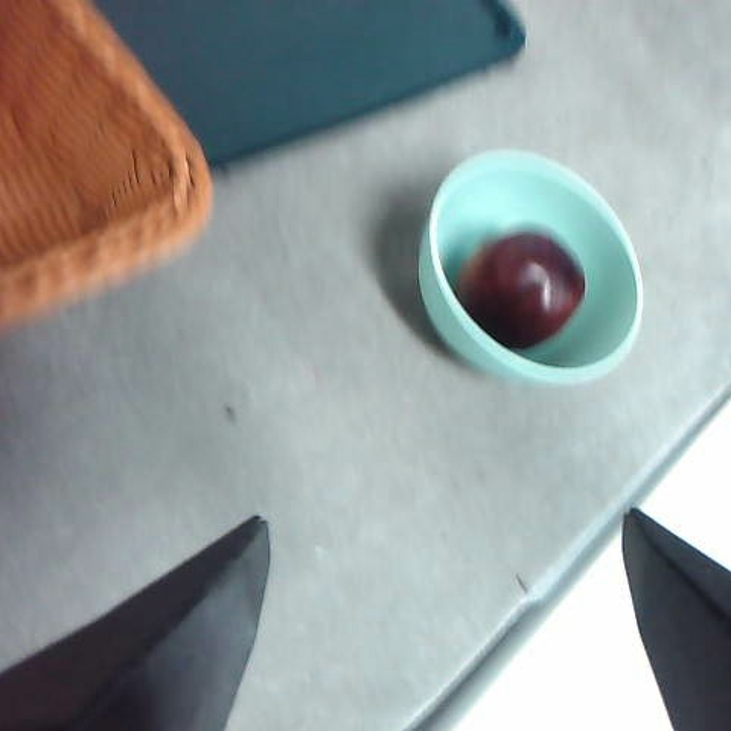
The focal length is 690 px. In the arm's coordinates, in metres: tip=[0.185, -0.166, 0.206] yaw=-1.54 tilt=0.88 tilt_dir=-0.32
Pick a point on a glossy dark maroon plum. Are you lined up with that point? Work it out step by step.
Glossy dark maroon plum: pixel (523, 285)
Going straight down, the gripper lands at: (275, 628)
Error right in the image: about 0.094 m
Error up in the image: about 0.153 m
Image right, in the arm's axes = (cos(yaw), sin(yaw)) = (cos(-1.54), sin(-1.54)) = (0.031, -1.000)
Image up, in the arm's axes = (-sin(yaw), cos(yaw)) = (1.000, 0.031)
Move = error right * image right + error up * image up = 0.094 * (0.031, -1.000) + 0.153 * (1.000, 0.031) = (0.156, -0.089) m
New position = tip + move = (0.185, -0.166) + (0.156, -0.089) = (0.341, -0.255) m
Length of the move = sqrt(0.156^2 + (-0.089)^2) = 0.180 m
Lined up (within 0.02 m)? 0.180 >= 0.02, so no
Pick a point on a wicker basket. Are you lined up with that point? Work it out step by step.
Wicker basket: pixel (82, 178)
Going straight down, the gripper lands at: (275, 628)
Error right in the image: about -0.101 m
Error up in the image: about 0.169 m
Image right, in the arm's axes = (cos(yaw), sin(yaw)) = (cos(-1.54), sin(-1.54)) = (0.031, -1.000)
Image up, in the arm's axes = (-sin(yaw), cos(yaw)) = (1.000, 0.031)
Move = error right * image right + error up * image up = -0.101 * (0.031, -1.000) + 0.169 * (1.000, 0.031) = (0.166, 0.106) m
New position = tip + move = (0.185, -0.166) + (0.166, 0.106) = (0.351, -0.060) m
Length of the move = sqrt(0.166^2 + 0.106^2) = 0.197 m
Lined up (within 0.02 m)? 0.197 >= 0.02, so no
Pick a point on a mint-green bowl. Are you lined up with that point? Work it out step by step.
Mint-green bowl: pixel (503, 191)
Going straight down, the gripper lands at: (275, 628)
Error right in the image: about 0.093 m
Error up in the image: about 0.219 m
Image right, in the arm's axes = (cos(yaw), sin(yaw)) = (cos(-1.54), sin(-1.54)) = (0.031, -1.000)
Image up, in the arm's axes = (-sin(yaw), cos(yaw)) = (1.000, 0.031)
Move = error right * image right + error up * image up = 0.093 * (0.031, -1.000) + 0.219 * (1.000, 0.031) = (0.222, -0.086) m
New position = tip + move = (0.185, -0.166) + (0.222, -0.086) = (0.407, -0.252) m
Length of the move = sqrt(0.222^2 + (-0.086)^2) = 0.238 m
Lined up (within 0.02 m)? 0.238 >= 0.02, so no
